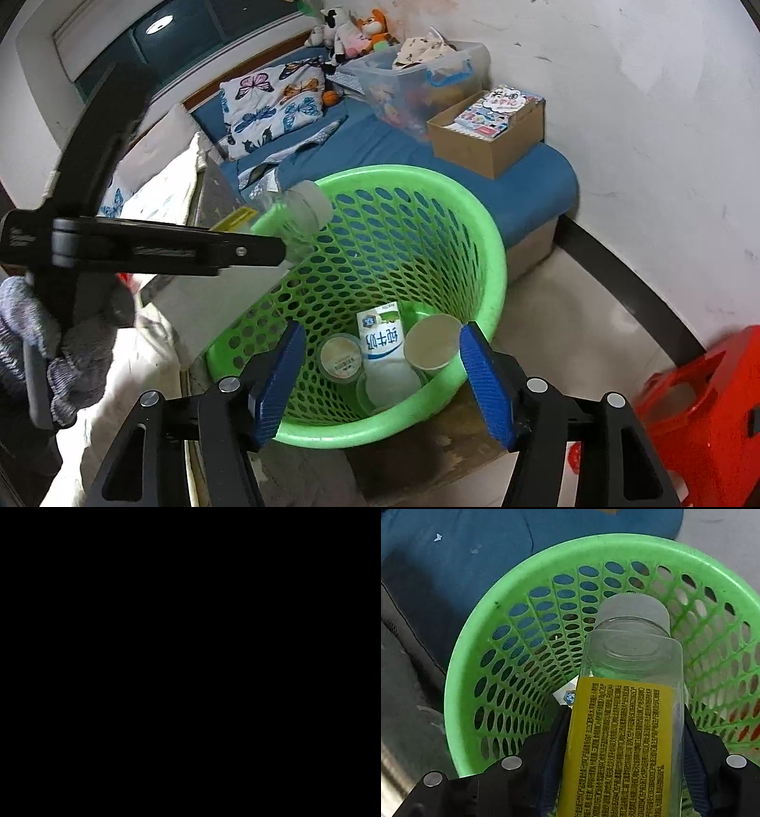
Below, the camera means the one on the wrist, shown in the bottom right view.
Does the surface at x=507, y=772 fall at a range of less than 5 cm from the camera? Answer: no
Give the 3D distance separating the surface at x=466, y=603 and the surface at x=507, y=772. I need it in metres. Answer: about 0.49 m
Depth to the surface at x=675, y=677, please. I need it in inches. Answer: about 4 in
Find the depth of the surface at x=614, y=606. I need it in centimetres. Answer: about 13 cm
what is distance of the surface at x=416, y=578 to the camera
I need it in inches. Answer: about 21 in
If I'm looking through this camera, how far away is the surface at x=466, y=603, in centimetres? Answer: about 51 cm
